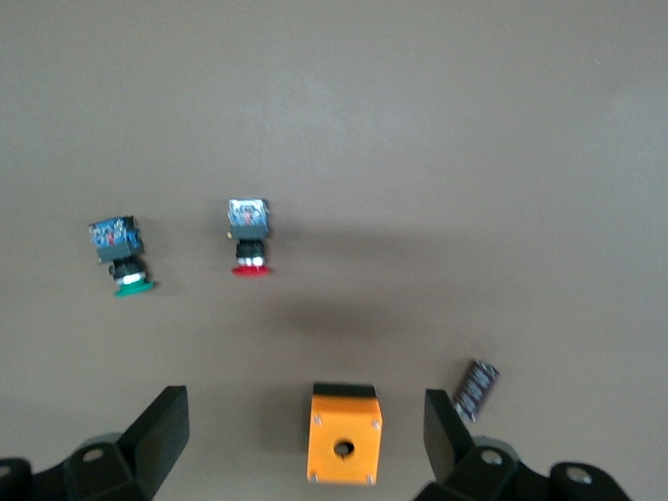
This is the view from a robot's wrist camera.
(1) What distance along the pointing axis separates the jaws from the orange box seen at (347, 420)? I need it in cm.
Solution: 22.9cm.
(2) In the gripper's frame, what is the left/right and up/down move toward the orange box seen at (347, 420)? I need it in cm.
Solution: 2.3cm to the right and 13.8cm down.
